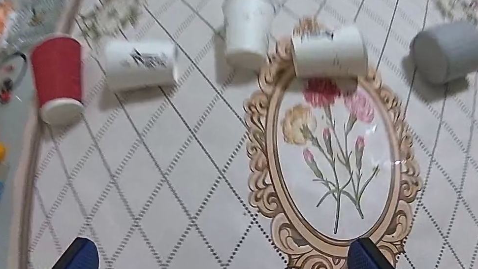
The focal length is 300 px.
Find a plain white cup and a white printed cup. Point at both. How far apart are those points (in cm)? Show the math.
Plain white cup: at (246, 31), depth ~ 35.6 cm
White printed cup: at (141, 64), depth ~ 35.9 cm
Gap across the image ~ 13.8 cm
Depth gap = 35.9 - 35.6 = 0.3 cm
Distance = sqrt(gap across the image**2 + depth gap**2) = sqrt(13.8**2 + 0.3**2) = 13.8 cm
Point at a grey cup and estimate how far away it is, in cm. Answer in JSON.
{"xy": [448, 52], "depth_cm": 29.9}
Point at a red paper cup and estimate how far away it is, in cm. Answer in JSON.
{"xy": [57, 79], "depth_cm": 36.3}
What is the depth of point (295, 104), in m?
0.374
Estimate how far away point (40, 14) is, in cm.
50.7
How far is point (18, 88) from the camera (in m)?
0.460
